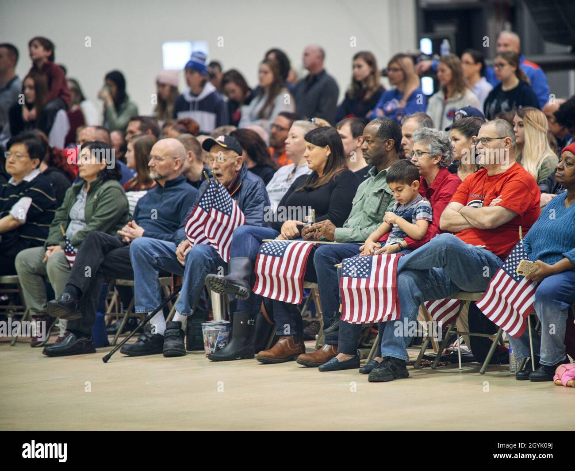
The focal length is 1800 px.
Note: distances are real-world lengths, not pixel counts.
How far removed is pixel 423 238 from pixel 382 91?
25.8 feet

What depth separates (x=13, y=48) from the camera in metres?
21.3

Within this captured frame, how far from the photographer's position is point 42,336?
48.7ft

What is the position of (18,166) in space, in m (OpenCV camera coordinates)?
(-2.34, -0.60, 15.66)

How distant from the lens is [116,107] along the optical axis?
2202 cm

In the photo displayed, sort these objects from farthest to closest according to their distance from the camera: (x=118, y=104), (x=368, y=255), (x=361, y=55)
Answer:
(x=118, y=104)
(x=361, y=55)
(x=368, y=255)

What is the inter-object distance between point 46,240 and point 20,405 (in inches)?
235

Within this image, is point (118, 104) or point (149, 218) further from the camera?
point (118, 104)

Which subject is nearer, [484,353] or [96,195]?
[484,353]

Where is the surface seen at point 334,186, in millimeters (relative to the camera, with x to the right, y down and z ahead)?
(329, -340, 12594)

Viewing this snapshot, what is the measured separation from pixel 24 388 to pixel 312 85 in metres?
9.42

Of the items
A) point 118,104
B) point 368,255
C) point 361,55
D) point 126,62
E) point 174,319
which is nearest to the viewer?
point 368,255

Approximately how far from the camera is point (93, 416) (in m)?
8.55

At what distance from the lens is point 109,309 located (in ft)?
53.2

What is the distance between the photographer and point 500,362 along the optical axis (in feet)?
37.3

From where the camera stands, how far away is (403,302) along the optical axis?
34.2 feet

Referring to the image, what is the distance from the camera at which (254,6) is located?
29219 millimetres

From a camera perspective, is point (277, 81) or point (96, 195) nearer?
point (96, 195)

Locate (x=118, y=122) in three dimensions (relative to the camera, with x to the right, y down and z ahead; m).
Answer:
(-2.03, -1.36, 21.70)

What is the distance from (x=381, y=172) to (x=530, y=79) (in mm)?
5576

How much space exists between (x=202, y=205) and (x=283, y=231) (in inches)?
27.5

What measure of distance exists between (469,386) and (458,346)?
1.32m

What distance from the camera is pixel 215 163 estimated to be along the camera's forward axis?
44.8 ft
